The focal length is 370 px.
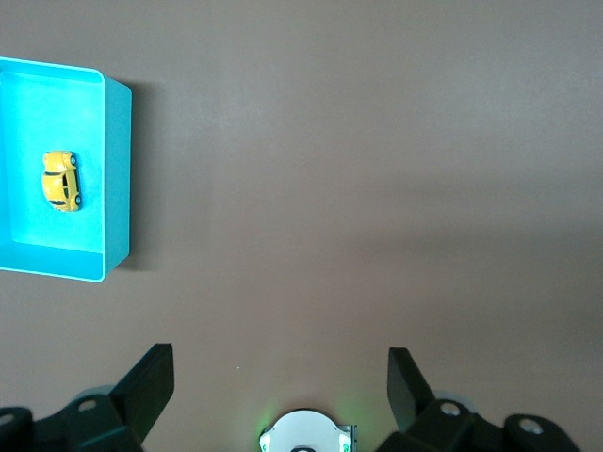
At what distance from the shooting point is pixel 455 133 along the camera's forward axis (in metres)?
0.61

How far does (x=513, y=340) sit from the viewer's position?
2.283 feet

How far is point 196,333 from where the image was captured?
712mm

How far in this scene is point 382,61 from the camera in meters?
0.58

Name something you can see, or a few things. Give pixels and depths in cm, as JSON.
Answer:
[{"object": "car", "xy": [62, 180], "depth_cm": 60.9}, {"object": "bin", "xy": [114, 180], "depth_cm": 57.9}]

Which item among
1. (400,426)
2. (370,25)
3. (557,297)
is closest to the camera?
(400,426)

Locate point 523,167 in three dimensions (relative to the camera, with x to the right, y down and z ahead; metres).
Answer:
(0.373, -0.107, 0.618)

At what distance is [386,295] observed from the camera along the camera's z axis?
68.1 centimetres

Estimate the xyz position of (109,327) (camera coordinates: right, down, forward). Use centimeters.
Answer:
(-38.4, 19.2, 71.4)

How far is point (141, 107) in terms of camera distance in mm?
612

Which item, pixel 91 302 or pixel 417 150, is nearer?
pixel 417 150

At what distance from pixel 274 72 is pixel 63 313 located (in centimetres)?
60.8

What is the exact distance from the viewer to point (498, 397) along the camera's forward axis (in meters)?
0.73

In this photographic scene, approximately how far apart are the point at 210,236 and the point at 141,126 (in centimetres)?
22.2

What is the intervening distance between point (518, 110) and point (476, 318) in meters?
0.38

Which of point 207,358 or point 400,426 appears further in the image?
point 207,358

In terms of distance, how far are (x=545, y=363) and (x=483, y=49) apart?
0.59m

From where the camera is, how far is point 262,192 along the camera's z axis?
0.64m
